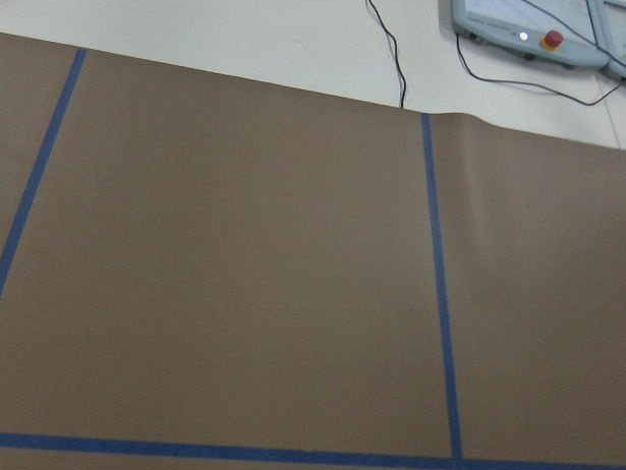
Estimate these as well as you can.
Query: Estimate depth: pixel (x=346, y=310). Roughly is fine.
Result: Approximately 45 cm.
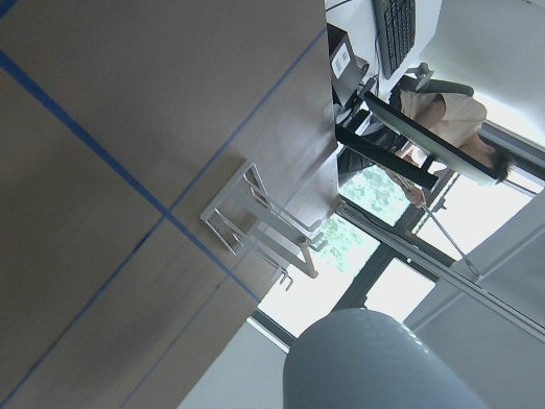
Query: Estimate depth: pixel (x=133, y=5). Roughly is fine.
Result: Approximately 46 cm.
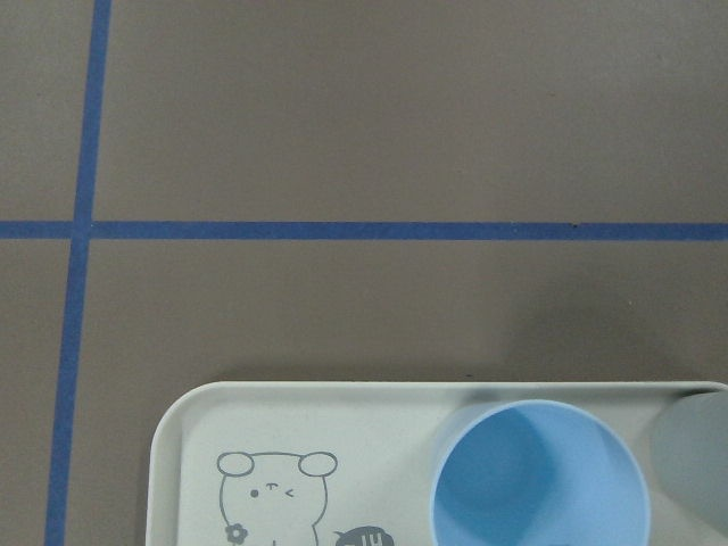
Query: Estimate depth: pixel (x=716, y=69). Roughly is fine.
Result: Approximately 30 cm.
